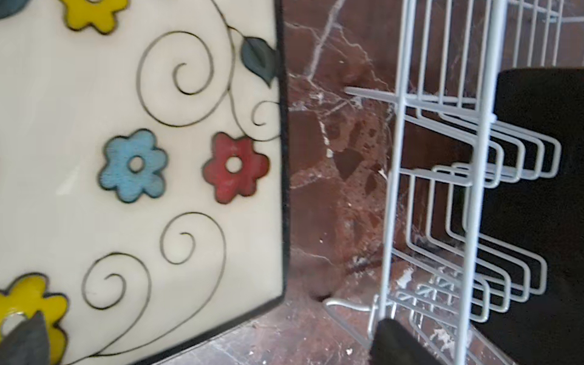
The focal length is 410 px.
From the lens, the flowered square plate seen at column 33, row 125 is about 166 millimetres away.
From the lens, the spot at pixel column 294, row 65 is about 275 millimetres away.
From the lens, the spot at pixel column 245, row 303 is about 257 millimetres away.
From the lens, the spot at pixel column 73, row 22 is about 165 millimetres away.
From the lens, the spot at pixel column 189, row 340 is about 235 millimetres away.
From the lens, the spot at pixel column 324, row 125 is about 303 millimetres away.
